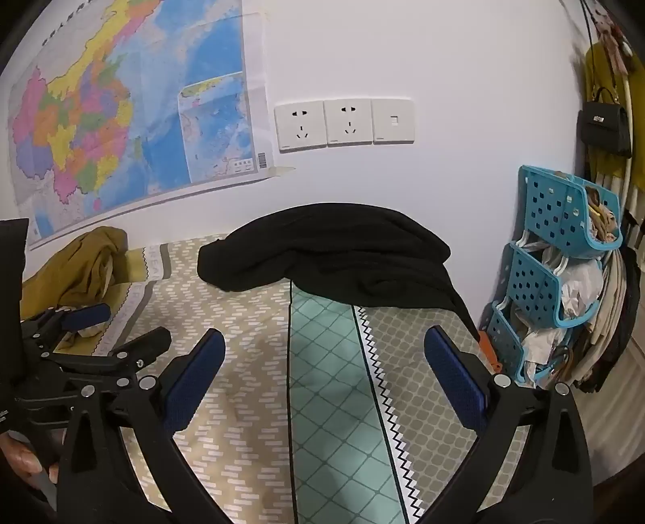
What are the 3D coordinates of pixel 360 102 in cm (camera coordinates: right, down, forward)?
(6.4, -27.4, 36.5)

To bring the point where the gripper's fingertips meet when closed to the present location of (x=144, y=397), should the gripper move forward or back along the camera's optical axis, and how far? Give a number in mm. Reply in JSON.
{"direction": "back", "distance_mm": 76}

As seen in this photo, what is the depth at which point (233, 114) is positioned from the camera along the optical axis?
14.00 inches

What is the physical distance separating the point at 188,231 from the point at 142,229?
121mm

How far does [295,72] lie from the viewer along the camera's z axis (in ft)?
1.090

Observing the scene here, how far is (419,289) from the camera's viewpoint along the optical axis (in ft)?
0.975

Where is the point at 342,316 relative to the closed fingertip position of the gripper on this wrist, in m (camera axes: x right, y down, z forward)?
(0.021, 0.032, 0.172)

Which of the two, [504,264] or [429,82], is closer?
[429,82]

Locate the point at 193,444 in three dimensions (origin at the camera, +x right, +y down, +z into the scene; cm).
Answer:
(-12.3, 17.3, 16.1)

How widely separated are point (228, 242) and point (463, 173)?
18.99 inches

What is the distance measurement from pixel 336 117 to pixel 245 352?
0.386m

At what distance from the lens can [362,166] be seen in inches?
16.81

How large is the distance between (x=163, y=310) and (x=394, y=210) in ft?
1.511

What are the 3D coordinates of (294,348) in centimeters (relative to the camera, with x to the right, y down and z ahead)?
(-3.2, 9.8, 26.6)

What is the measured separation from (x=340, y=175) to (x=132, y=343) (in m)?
0.408

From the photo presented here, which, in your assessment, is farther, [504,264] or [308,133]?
[504,264]

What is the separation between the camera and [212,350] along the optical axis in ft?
0.314

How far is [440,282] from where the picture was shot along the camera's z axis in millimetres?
307

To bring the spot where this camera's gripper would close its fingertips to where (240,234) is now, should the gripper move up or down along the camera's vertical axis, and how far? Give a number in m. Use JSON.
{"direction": "up", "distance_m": 0.080}

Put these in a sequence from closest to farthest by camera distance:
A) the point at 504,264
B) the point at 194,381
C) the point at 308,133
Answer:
the point at 194,381 < the point at 308,133 < the point at 504,264

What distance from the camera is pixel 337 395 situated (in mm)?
211

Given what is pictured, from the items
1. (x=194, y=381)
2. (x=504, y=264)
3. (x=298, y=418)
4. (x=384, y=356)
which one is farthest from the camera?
(x=504, y=264)

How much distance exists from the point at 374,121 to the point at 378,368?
387 millimetres

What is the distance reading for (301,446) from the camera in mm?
168

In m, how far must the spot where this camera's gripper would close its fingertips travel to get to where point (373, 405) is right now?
0.126

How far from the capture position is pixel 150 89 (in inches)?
11.59

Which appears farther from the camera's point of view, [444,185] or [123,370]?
[444,185]
